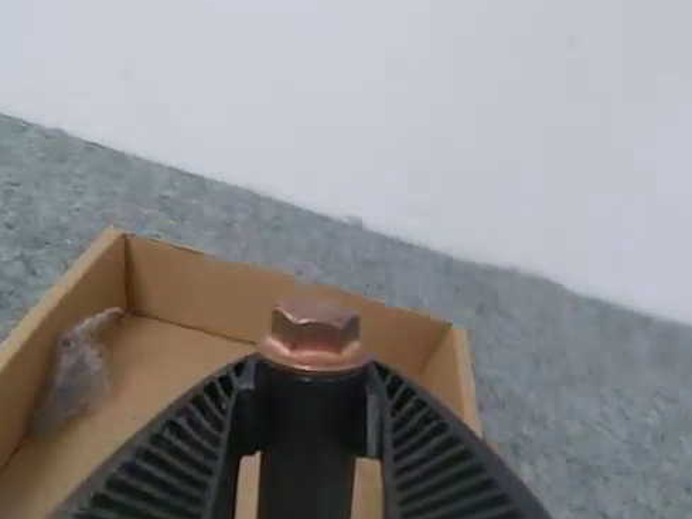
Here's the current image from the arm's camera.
[request] How much more depth does the spot at column 507, row 219 have than the spot at column 68, row 184? Answer in centimetres. No need to be exact. Write numbers in words.
[reply] six centimetres
[request] What's the depth of the spot at column 554, row 310 in this frame? Answer in centimetres. No need to be exact. Write numbers in words.
[reply] forty-eight centimetres
[request] Say the depth of the spot at column 142, row 20. Answer in centimetres. No need to be exact. Write numbers in words.
[reply] forty centimetres
[request] Let me know the depth of the spot at column 664, row 374. Answer in centimetres. No need to be exact. Write numbers in words.
[reply] forty-six centimetres
[request] I'd like the distance from the camera to the spot at column 573, row 45. Answer in centimetres. No need to be exact. Write numbers in words.
[reply] forty centimetres
[request] camera to the spot at column 224, row 137 distance pls
Answer in centimetres. No need to be exact. Write numbers in words.
[reply] forty-five centimetres
[request] The spot at column 507, row 219 is how far from the spot at column 664, row 374? Answer in centimetres. No need to be exact. Write numbers in words.
[reply] fifteen centimetres
